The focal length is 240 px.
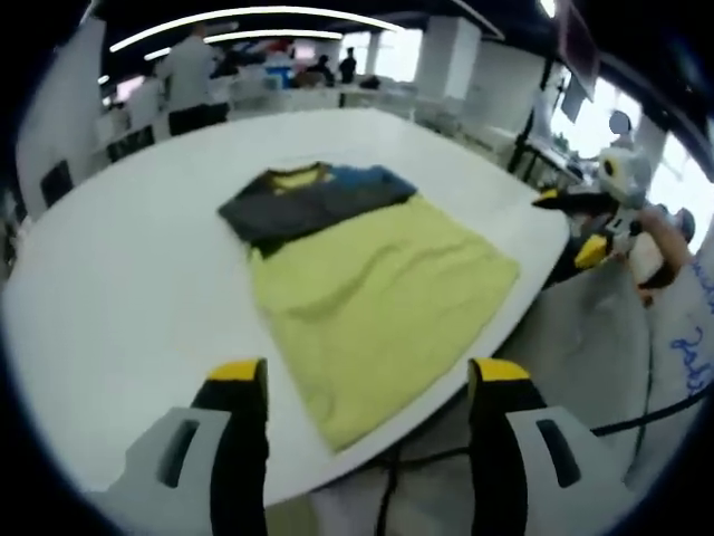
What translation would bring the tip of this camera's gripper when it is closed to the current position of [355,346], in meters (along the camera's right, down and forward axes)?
(-0.008, 0.032, 0.098)

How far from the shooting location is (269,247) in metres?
0.30

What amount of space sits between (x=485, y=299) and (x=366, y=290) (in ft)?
0.54

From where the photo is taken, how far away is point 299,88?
1.87 metres

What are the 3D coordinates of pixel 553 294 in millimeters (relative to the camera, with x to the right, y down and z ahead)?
(303, 52, 292)

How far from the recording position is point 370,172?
488 millimetres

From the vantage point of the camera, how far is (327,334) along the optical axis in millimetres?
226

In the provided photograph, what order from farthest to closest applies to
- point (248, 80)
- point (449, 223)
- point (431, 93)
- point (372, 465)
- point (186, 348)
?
point (431, 93) → point (248, 80) → point (449, 223) → point (186, 348) → point (372, 465)

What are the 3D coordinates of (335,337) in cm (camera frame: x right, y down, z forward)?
(-3.0, 7.5, 22.6)

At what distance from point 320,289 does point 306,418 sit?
0.14m

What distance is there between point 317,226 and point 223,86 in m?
2.08

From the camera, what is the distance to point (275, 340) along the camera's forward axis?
0.22 metres

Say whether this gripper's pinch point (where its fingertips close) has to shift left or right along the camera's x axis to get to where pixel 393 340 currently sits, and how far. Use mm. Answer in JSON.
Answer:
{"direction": "right", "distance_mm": 31}

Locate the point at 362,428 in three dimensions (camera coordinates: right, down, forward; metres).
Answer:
(-0.003, 0.142, 0.168)

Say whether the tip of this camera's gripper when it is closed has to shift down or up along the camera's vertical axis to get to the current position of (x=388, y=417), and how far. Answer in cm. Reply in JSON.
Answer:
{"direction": "down", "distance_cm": 8.8}

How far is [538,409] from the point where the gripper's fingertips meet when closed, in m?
0.09

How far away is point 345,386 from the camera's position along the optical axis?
0.633ft

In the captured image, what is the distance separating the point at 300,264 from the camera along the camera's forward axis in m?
0.28

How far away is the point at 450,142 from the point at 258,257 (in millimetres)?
908

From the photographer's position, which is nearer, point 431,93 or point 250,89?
point 250,89

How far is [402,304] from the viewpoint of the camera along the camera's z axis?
268 mm

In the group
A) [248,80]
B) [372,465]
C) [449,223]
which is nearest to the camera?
[372,465]

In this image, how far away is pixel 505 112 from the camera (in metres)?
3.43

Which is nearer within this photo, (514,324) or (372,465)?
(372,465)

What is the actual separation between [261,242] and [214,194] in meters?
0.20

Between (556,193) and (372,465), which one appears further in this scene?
(556,193)

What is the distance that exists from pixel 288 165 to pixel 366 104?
6.915 feet
